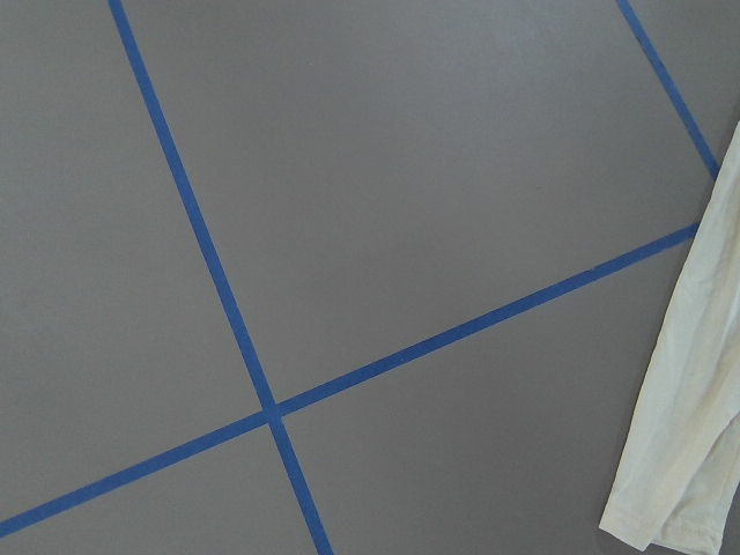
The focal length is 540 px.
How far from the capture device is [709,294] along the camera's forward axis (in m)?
0.417

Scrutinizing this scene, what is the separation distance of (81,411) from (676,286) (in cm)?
45.6

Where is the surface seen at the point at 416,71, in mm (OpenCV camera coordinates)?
(38, -173, 444)

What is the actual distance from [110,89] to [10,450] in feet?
0.927

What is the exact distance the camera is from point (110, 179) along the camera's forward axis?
41.8 centimetres

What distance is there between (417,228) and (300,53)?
0.575 feet

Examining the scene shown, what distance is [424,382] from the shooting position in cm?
40.2

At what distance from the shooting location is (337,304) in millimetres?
409

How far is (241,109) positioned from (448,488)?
13.09 inches

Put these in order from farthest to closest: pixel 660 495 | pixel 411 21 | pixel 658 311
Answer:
pixel 411 21 > pixel 658 311 > pixel 660 495

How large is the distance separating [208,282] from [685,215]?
38.1cm

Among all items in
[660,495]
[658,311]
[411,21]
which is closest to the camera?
[660,495]

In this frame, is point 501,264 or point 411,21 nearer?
point 501,264

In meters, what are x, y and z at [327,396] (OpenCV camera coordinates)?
(-0.032, 0.085, 0.397)

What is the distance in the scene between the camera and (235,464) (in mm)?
386

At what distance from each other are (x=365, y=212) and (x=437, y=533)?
9.58 inches

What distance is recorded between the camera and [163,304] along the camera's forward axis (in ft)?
1.322

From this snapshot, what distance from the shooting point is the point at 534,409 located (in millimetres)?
402

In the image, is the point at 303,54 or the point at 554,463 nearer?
the point at 554,463

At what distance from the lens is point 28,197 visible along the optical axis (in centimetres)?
41.3

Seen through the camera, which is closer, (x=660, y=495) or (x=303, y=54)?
(x=660, y=495)

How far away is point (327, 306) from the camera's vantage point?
1.340 feet

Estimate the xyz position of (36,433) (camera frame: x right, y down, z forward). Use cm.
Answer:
(-23.9, 10.9, 38.4)
